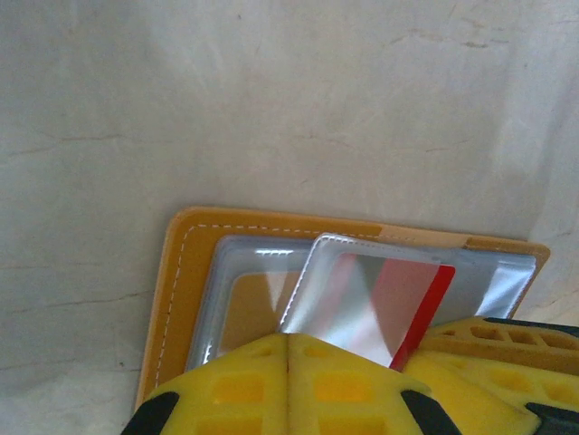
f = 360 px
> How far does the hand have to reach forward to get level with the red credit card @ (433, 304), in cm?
about 3 cm
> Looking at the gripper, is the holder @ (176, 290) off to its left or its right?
left
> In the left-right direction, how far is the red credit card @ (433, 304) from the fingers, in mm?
51 mm to the right
